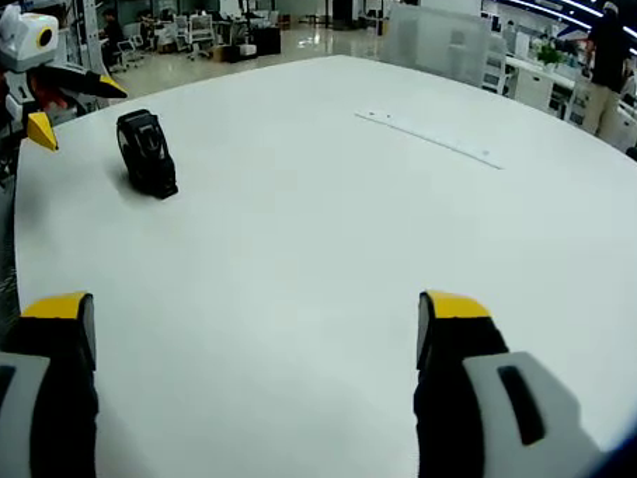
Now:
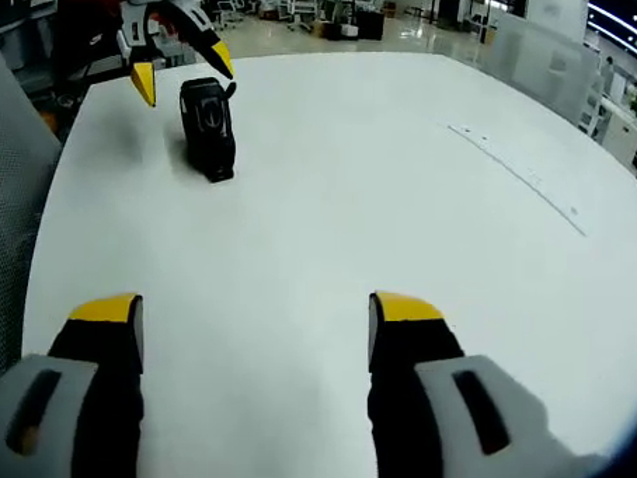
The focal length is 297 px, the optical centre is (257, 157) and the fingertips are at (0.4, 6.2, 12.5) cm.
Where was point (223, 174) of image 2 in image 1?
[170, 189]
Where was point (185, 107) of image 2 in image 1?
[125, 137]
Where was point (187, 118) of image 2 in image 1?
[127, 147]
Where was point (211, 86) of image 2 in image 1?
[143, 116]
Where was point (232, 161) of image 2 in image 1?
[174, 179]
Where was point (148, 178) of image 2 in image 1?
[98, 207]
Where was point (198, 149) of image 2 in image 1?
[141, 173]
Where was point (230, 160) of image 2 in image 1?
[172, 178]
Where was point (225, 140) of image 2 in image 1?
[163, 161]
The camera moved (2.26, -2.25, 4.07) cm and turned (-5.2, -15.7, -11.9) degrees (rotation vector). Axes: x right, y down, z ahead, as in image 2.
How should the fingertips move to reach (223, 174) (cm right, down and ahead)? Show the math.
Match in image 1: (170, 189)
Lens distortion: too large to triangulate
Depth ≈ 30.0 cm
Right of the camera = (x - centre x) * depth / focal length = (223 - 257) * 30.0 / 297 = -3.4 cm
Down from the camera = (y - centre y) * depth / focal length = (174 - 157) * 30.0 / 297 = 1.7 cm
From the fingertips = (right, down, depth) - fingertips = (-3.4, 1.7, 30.0) - (0.4, 6.2, 12.5) = (-3.8, -4.5, 17.5) cm
Between the fingers? no
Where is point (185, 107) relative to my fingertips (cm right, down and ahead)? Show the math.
Match in image 1: (125, 137)
Lens distortion: too large to triangulate
Depth ≈ 30.5 cm
Right of the camera ≈ -7.6 cm
Down from the camera ≈ -5.4 cm
From the fingertips = (right, down, depth) - fingertips = (-7.6, -5.4, 30.5) - (0.4, 6.2, 12.5) = (-8.0, -11.6, 18.0) cm
Between the fingers? no
